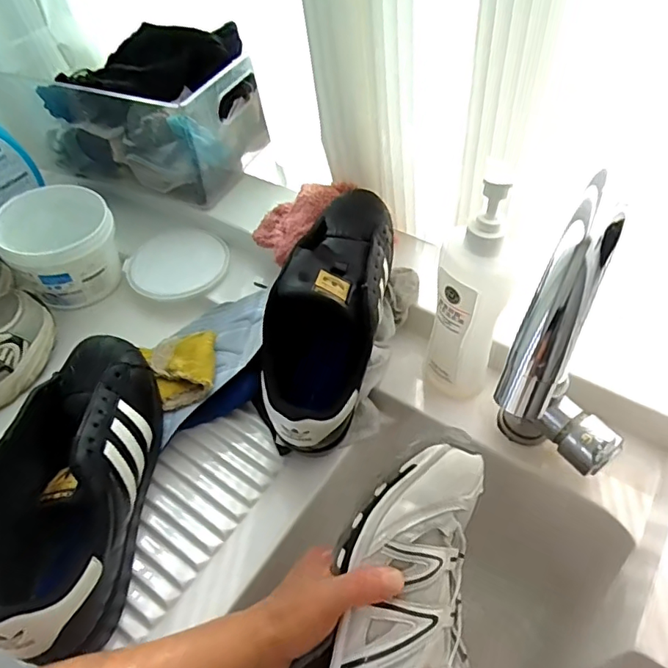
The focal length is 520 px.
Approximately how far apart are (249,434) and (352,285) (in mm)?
181

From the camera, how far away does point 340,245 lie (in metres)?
0.487

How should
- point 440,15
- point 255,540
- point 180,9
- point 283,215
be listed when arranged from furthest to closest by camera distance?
point 180,9, point 283,215, point 255,540, point 440,15

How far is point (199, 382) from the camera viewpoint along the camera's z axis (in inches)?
19.40

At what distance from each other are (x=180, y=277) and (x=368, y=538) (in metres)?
0.424

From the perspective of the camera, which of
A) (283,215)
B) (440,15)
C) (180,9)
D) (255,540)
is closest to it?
(440,15)

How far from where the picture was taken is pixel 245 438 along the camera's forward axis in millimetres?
511

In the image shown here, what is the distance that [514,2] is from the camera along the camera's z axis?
0.372 metres

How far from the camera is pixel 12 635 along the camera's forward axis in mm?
323

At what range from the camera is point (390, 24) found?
0.430 meters

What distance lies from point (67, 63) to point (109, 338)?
0.538 metres

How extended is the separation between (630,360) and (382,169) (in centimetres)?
31.6

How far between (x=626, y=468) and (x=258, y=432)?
13.32 inches

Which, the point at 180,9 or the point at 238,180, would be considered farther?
the point at 180,9

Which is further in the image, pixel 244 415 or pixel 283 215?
pixel 283 215

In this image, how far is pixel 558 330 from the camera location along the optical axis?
21.2 centimetres

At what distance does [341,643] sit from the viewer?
1.190 ft

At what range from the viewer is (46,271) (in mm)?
578

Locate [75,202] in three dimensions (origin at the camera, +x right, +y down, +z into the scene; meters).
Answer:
(-0.342, -0.174, 0.689)

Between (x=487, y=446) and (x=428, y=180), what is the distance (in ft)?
0.905

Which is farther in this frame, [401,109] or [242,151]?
[242,151]

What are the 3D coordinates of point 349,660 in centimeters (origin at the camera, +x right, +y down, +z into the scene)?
(1.0, 22.3, 35.6)

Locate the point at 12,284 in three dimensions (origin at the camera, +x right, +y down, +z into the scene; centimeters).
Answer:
(-39.4, -6.1, 64.0)
